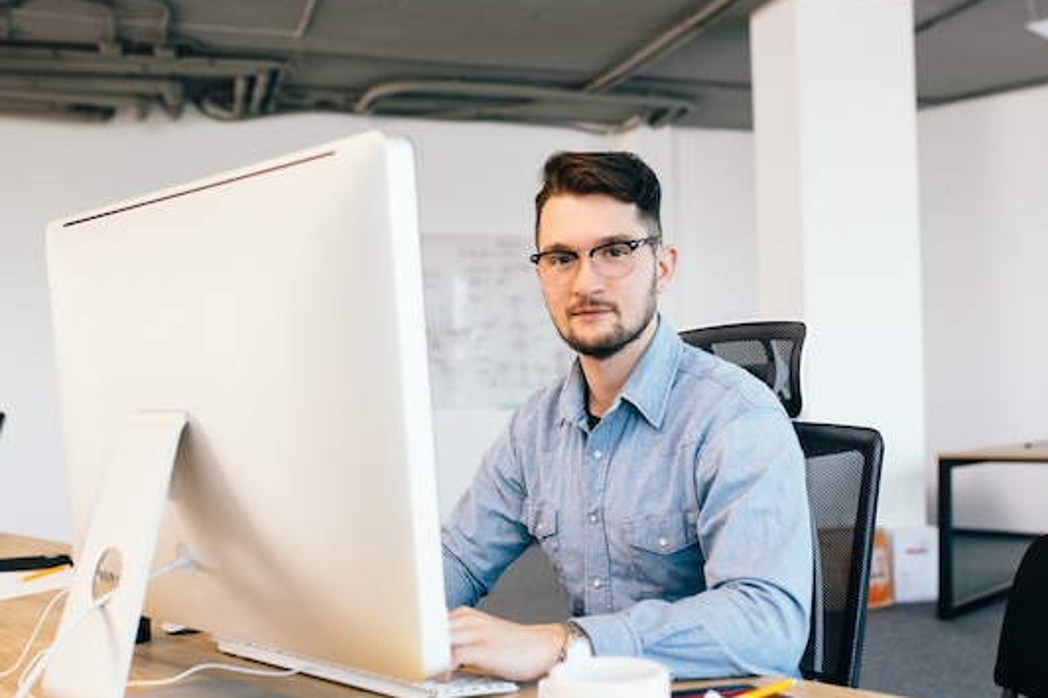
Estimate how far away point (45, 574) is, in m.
2.043
